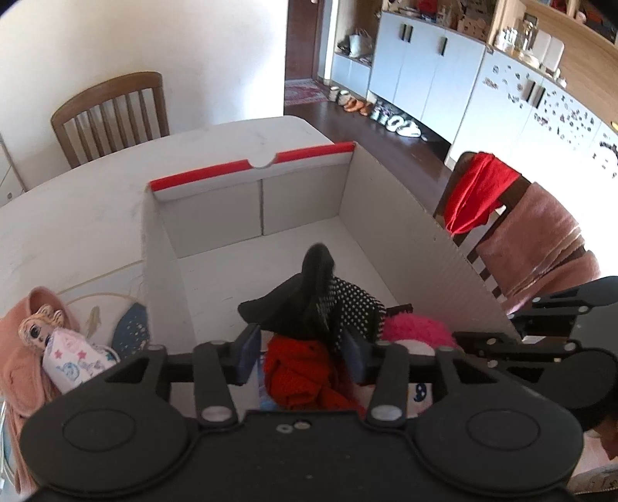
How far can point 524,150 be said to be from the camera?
1.222 m

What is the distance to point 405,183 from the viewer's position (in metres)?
1.671

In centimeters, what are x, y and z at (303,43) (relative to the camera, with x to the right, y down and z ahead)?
(-1.5, -227.5, 234.6)

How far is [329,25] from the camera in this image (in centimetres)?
212.4

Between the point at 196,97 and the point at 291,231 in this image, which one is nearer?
the point at 291,231

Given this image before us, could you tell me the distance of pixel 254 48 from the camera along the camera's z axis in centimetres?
94.5

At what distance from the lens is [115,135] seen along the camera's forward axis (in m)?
0.872

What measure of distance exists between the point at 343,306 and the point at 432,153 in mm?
2211

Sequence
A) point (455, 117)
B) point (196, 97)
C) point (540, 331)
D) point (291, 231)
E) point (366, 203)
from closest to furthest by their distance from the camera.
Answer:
point (540, 331)
point (366, 203)
point (291, 231)
point (196, 97)
point (455, 117)

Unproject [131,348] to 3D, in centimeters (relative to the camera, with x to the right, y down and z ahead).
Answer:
(-17.0, 8.4, 23.7)

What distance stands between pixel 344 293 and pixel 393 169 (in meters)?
1.792

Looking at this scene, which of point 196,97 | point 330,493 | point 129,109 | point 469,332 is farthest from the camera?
point 196,97

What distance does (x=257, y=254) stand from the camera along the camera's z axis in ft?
1.030

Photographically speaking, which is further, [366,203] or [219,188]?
[366,203]

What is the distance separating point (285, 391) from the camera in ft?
0.548

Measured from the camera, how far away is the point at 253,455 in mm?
48

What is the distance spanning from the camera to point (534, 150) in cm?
115.9

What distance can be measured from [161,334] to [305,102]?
104.11 inches

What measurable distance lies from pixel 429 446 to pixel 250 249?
11.36 inches

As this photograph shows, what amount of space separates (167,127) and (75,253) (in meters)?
0.849

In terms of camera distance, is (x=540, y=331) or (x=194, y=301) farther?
(x=194, y=301)

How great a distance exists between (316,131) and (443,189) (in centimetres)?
150.4

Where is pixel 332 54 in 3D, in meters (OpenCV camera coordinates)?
(0.292, -2.151, 2.387)
